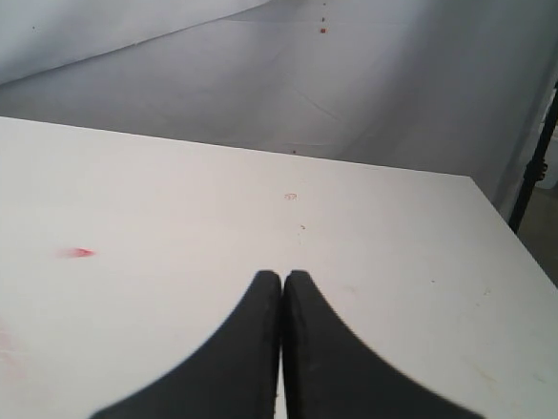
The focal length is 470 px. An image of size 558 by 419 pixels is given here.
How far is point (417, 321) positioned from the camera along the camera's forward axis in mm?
426

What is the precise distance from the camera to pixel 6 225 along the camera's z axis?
462 millimetres

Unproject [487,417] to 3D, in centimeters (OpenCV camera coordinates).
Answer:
(15.0, 14.9, 34.6)

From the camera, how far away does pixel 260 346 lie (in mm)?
80

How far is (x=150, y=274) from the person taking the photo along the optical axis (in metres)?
0.431

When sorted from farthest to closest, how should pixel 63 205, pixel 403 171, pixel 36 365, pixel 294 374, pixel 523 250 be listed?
1. pixel 403 171
2. pixel 523 250
3. pixel 63 205
4. pixel 36 365
5. pixel 294 374

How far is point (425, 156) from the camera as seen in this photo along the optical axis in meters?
1.048

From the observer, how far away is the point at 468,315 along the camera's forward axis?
0.443 m

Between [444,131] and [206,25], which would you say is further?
[444,131]

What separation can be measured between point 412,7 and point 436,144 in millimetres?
294

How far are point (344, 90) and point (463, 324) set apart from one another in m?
0.645

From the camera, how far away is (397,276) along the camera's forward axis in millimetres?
481

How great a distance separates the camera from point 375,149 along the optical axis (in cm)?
103.6

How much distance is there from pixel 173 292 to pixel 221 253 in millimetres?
75

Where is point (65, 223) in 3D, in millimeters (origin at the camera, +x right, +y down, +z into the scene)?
(-217, 14, 479)

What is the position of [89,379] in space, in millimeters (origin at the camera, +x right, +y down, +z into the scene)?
(-130, 116, 327)

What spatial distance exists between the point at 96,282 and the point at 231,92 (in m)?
0.639

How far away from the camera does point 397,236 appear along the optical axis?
549 millimetres

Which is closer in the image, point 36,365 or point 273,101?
point 36,365

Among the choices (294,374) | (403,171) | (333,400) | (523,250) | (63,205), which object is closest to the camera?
(333,400)

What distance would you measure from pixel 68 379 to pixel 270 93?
75.1cm

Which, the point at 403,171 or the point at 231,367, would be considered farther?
the point at 403,171

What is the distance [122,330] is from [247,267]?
134 millimetres
